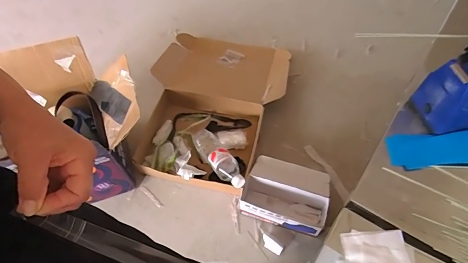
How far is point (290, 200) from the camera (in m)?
0.80
